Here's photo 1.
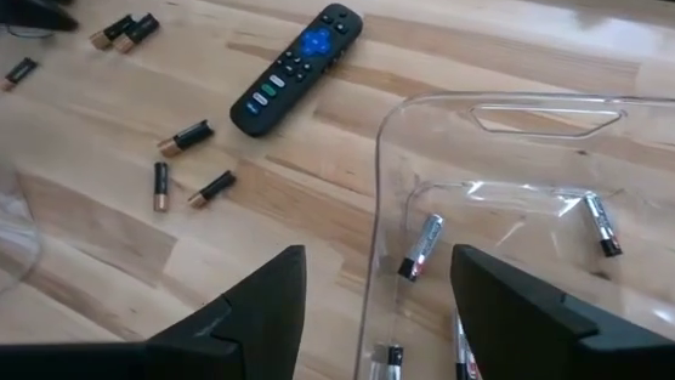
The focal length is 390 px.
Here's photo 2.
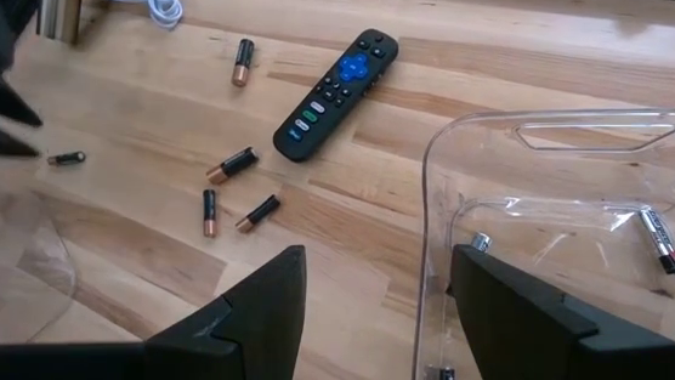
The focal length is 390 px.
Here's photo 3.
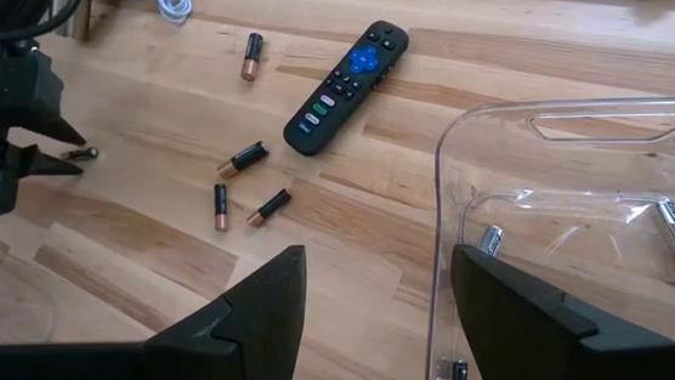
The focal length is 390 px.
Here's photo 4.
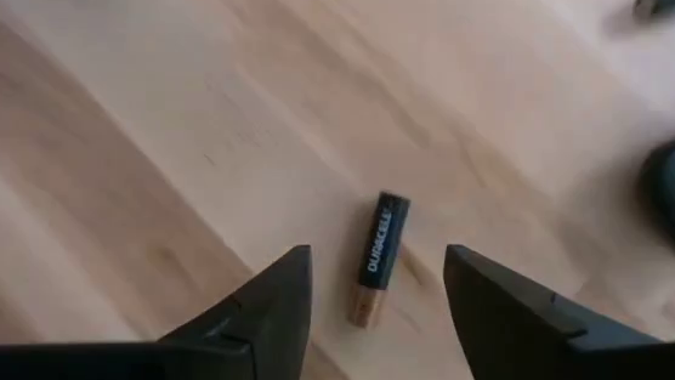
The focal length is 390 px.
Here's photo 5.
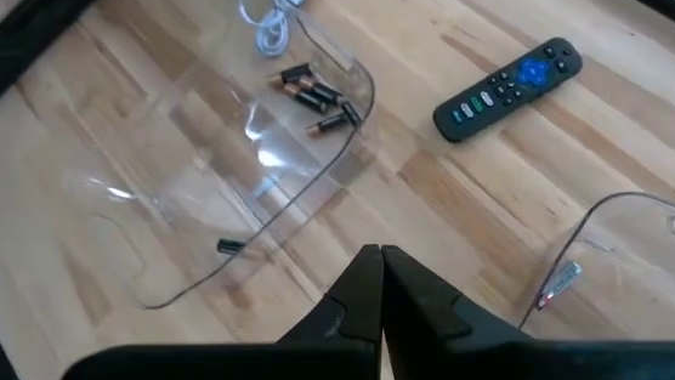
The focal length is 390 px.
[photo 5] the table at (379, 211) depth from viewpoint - 0.38 meters
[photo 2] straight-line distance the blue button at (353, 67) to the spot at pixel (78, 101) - 0.34 meters
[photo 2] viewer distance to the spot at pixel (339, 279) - 0.31 meters
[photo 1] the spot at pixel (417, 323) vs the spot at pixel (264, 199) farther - the spot at pixel (264, 199)
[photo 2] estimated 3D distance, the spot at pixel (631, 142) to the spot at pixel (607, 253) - 0.09 meters
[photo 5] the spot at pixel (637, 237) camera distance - 0.32 meters
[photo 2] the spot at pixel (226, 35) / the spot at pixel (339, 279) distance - 0.29 meters
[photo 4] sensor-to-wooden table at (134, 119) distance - 0.15 meters
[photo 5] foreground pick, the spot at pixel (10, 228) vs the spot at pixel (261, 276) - the spot at pixel (261, 276)
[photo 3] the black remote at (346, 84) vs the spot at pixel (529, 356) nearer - the spot at pixel (529, 356)
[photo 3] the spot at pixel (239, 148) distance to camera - 0.38 meters
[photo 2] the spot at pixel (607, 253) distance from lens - 0.26 meters
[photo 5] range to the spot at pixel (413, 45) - 0.41 meters
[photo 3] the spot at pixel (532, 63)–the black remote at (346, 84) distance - 0.15 meters
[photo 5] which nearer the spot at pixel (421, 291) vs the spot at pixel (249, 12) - the spot at pixel (421, 291)
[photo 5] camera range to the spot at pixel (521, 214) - 0.35 meters
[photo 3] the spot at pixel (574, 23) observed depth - 0.32 meters
